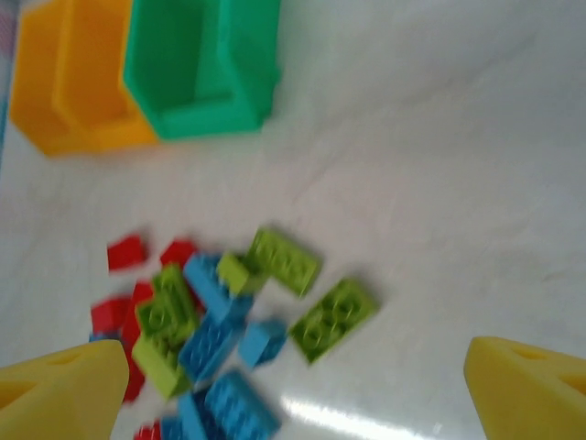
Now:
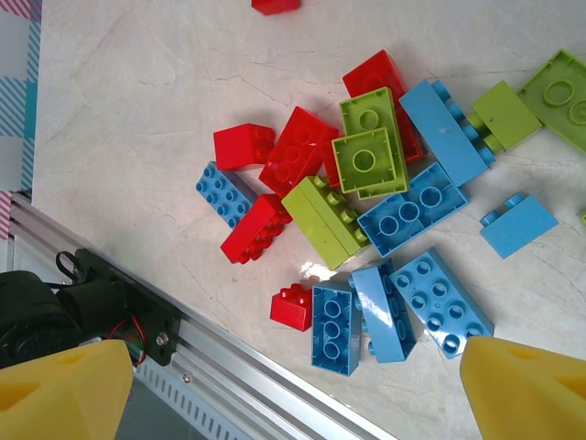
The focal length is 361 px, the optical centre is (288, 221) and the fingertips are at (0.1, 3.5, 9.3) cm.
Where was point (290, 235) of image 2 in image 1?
[148, 383]
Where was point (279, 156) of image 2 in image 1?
[130, 320]
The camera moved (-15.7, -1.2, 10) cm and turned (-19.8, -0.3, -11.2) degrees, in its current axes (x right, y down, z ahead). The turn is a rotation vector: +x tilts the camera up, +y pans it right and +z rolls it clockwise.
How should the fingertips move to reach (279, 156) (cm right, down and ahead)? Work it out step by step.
Match in image 1: (130, 320)
Lens distortion: small
Corrected for the turn = (130, 320) rotated by (19.8, 0.3, 11.2) degrees = (131, 162)
Disparity in x = 131 - 279 = -148 px
Pixels from centre = 131 - 288 = -157 px
Depth = (focal length × move right - pixels from centre × move ahead) / disparity = (361 × (-15.7) - (-157) × 10) / (-148) = (-5667.7 - (-1570)) / (-148) = -4097.7 / (-148) = 27.7 cm
Right of the camera = (x - centre x) × depth / focal length = (279 - 288) × 27.7 / 361 = -0.7 cm
Down from the camera = (y - centre y) × depth / focal length = (156 - 221) × 27.7 / 361 = -5.0 cm
Offset = (right, down, depth) - fingertips = (-0.7, -5.0, 27.7) - (0.1, 3.5, 9.3) = (-0.8, -8.5, 18.4) cm
Would closing now pinch that exact spot? no
